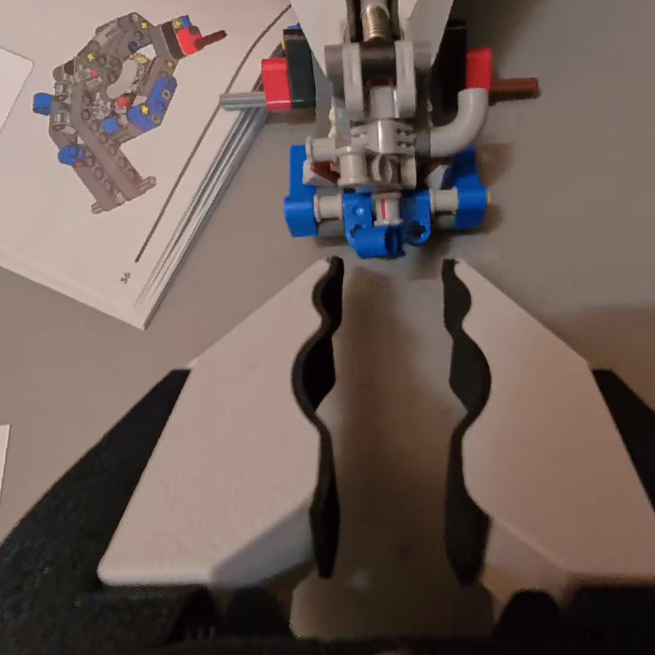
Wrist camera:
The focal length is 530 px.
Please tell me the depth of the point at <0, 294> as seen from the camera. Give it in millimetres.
The camera is 192 mm from the point at <0, 294>.

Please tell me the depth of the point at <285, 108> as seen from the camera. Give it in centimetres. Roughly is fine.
18 cm or so.

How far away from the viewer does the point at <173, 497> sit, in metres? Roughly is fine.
0.08 m.

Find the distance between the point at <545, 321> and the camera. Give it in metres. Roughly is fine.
Close to 0.15 m.

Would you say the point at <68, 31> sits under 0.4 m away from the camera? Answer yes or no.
Yes.

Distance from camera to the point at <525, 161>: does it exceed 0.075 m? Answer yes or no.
Yes.

